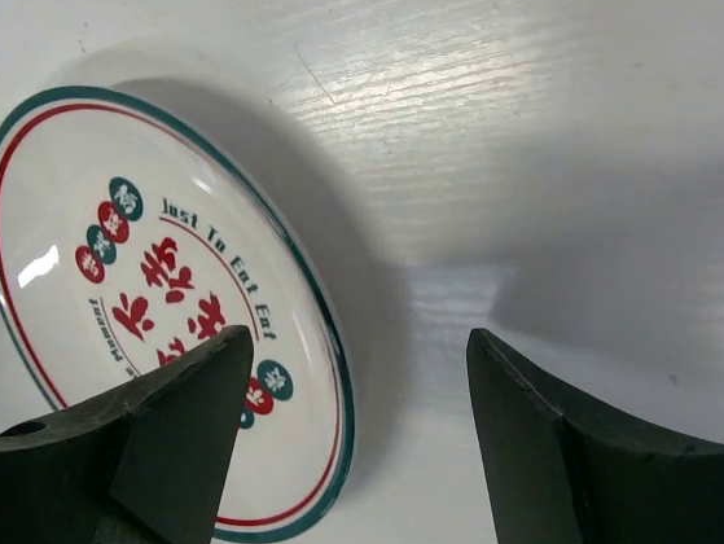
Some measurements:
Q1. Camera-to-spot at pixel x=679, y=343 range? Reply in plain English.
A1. I'd say 5.1 in.

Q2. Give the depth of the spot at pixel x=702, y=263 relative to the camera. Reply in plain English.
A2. Roughly 4.7 in.

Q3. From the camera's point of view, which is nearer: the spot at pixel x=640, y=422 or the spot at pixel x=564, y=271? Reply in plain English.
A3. The spot at pixel x=640, y=422, by the look of it.

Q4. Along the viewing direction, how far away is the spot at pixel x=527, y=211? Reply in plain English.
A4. Roughly 5.4 in from the viewpoint.

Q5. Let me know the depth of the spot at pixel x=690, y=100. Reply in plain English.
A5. Looks like 4.3 in.

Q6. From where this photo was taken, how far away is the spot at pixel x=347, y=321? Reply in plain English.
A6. I'd say 7.0 in.

